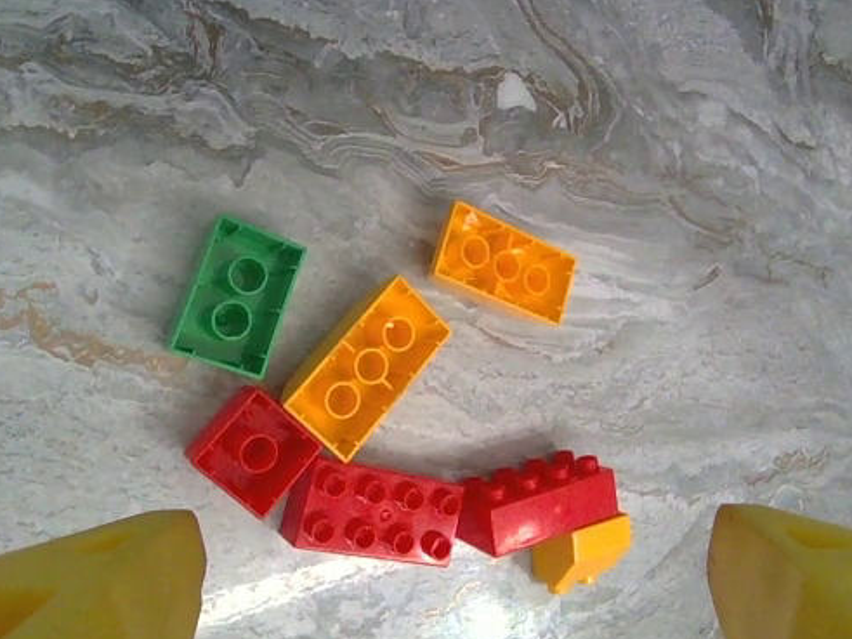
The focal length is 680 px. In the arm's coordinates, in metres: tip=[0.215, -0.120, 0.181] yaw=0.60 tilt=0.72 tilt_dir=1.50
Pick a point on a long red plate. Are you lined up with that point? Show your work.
Long red plate: at (375, 511)
Spot straight below the gripper: (235, 436)
Gap right in the image ≈ 0.052 m
Gap up in the image ≈ -0.031 m
Image right, in the arm's axes = (cos(yaw), sin(yaw)) = (cos(0.60), sin(0.60)) = (0.825, 0.565)
Image up, in the arm's axes = (-sin(yaw), cos(yaw)) = (-0.565, 0.825)
Move = gap right × image right + gap up × image up = 0.052 × (0.825, 0.565) + (-0.031) × (-0.565, 0.825) = (0.060, 0.004) m
New position = tip + move = (0.215, -0.120) + (0.060, 0.004) = (0.275, -0.116) m
Length of the move = √(0.060² + 0.004²) = 0.060 m
Lined up (within 0.02 m)? 0.060 ≥ 0.02, so no
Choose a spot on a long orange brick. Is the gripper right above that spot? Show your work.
Long orange brick: at (368, 367)
Spot straight below the gripper: (235, 436)
Gap right in the image ≈ 0.048 m
Gap up in the image ≈ 0.022 m
Image right, in the arm's axes = (cos(yaw), sin(yaw)) = (cos(0.60), sin(0.60)) = (0.825, 0.565)
Image up, in the arm's axes = (-sin(yaw), cos(yaw)) = (-0.565, 0.825)
Move = gap right × image right + gap up × image up = 0.048 × (0.825, 0.565) + 0.022 × (-0.565, 0.825) = (0.027, 0.045) m
New position = tip + move = (0.215, -0.120) + (0.027, 0.045) = (0.242, -0.075) m
Length of the move = √(0.027² + 0.045²) = 0.052 m
Lined up (within 0.02 m)? 0.052 ≥ 0.02, so no
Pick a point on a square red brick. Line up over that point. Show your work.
Square red brick: at (254, 448)
Spot straight below the gripper: (235, 436)
Gap right in the image ≈ 0.006 m
Gap up in the image ≈ -0.005 m
Image right, in the arm's axes = (cos(yaw), sin(yaw)) = (cos(0.60), sin(0.60)) = (0.825, 0.565)
Image up, in the arm's axes = (-sin(yaw), cos(yaw)) = (-0.565, 0.825)
Move = gap right × image right + gap up × image up = 0.006 × (0.825, 0.565) + (-0.005) × (-0.565, 0.825) = (0.008, -0.001) m
New position = tip + move = (0.215, -0.120) + (0.008, -0.001) = (0.223, -0.121) m
Length of the move = √(0.008² + (-0.001)²) = 0.008 m
Lined up already (within 0.02 m)? 0.008 < 0.02, so yes
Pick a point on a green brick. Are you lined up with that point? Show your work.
Green brick: at (238, 297)
Spot straight below the gripper: (235, 436)
Gap right in the image ≈ 0.000 m
Gap up in the image ≈ 0.046 m
Image right, in the arm's axes = (cos(yaw), sin(yaw)) = (cos(0.60), sin(0.60)) = (0.825, 0.565)
Image up, in the arm's axes = (-sin(yaw), cos(yaw)) = (-0.565, 0.825)
Move = gap right × image right + gap up × image up = 0.000 × (0.825, 0.565) + 0.046 × (-0.565, 0.825) = (-0.026, 0.038) m
New position = tip + move = (0.215, -0.120) + (-0.026, 0.038) = (0.189, -0.082) m
Length of the move = √((-0.026)² + 0.038²) = 0.046 m
Lined up (within 0.02 m)? 0.046 ≥ 0.02, so no
